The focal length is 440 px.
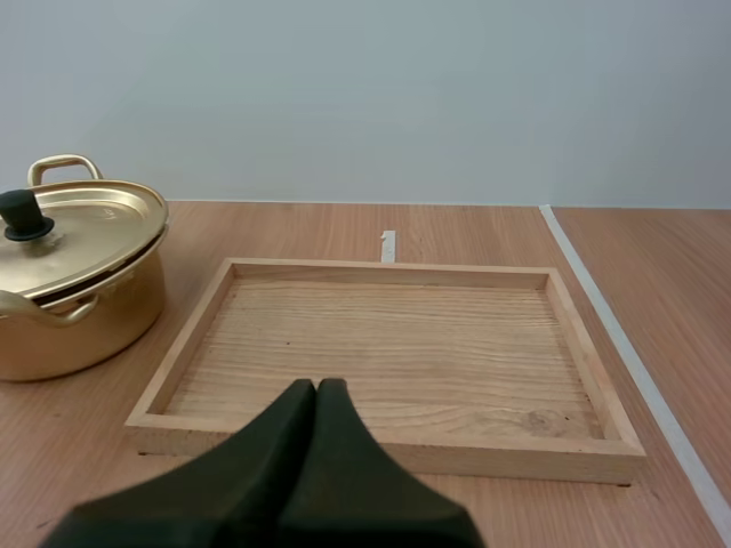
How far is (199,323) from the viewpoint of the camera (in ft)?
0.98

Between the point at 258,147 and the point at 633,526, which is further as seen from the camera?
the point at 258,147

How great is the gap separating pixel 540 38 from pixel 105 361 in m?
0.43

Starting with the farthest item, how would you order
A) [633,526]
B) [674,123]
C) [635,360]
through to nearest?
[674,123] → [635,360] → [633,526]

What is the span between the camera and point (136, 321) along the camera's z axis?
306 millimetres

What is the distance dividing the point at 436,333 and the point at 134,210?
0.24m

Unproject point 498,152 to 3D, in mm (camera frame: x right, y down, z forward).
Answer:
(132, -128, 449)

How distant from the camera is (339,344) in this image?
0.985ft

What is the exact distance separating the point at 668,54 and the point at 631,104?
4.6cm

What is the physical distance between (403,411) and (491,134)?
304 mm

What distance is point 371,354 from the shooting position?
0.29 meters

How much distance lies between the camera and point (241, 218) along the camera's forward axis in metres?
0.47

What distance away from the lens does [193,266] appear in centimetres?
39.4

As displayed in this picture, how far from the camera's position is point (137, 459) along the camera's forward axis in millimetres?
241

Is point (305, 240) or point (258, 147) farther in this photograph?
point (258, 147)

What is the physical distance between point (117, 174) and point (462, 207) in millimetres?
385

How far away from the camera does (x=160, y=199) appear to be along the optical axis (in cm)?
33.2

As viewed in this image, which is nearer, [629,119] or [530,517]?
[530,517]

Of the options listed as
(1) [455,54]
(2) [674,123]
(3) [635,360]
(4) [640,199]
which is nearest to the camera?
(3) [635,360]

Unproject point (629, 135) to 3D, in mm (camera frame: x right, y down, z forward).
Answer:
(257, -141, 430)

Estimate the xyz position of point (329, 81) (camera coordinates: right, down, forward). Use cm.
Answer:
(-3.7, -18.7, 41.8)

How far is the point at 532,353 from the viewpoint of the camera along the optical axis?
291 millimetres

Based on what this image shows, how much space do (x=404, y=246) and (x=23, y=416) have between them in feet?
1.01
